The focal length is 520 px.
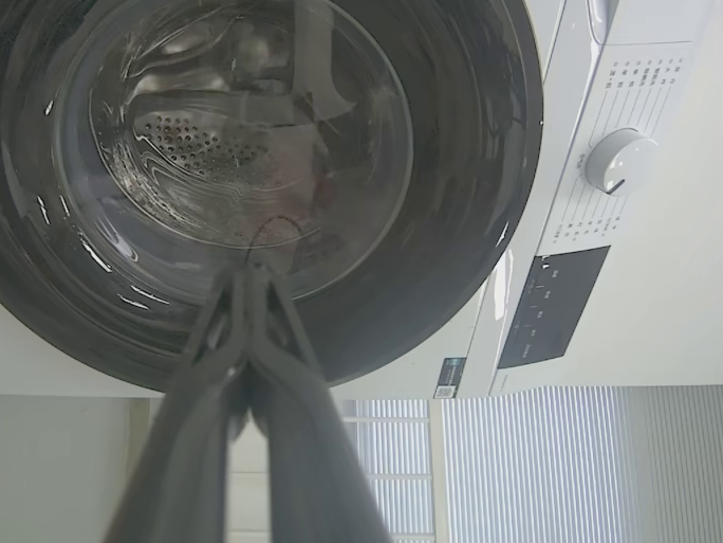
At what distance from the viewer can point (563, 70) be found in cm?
43.3

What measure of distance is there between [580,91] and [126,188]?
414 mm

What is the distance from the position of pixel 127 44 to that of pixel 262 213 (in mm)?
198

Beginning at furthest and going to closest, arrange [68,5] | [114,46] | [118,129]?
[118,129], [114,46], [68,5]

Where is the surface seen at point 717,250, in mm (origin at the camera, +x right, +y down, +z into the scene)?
(369, -23, 603)

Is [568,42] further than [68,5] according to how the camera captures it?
Yes

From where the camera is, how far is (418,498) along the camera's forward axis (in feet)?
5.869

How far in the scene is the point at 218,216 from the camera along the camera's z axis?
514 mm

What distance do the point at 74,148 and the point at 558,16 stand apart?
0.410 meters

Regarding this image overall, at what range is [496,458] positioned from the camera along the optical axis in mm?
1777

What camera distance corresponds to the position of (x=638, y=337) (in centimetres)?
66.6

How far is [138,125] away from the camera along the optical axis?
446 millimetres

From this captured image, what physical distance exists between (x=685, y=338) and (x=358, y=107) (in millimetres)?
504

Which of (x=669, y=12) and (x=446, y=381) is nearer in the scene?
(x=669, y=12)

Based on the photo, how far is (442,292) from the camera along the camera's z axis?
0.491 meters

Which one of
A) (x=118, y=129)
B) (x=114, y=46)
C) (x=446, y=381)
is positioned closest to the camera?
(x=114, y=46)

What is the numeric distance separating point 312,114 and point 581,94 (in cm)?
22.2

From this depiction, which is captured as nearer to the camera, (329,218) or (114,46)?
(114,46)

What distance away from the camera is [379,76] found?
42.3 cm

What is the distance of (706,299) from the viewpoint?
2.128 ft

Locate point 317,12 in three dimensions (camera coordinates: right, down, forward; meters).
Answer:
(-0.034, -0.201, 0.391)

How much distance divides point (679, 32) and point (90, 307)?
1.818 ft

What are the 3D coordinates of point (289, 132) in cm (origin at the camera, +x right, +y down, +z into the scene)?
(-6.7, -12.7, 46.7)
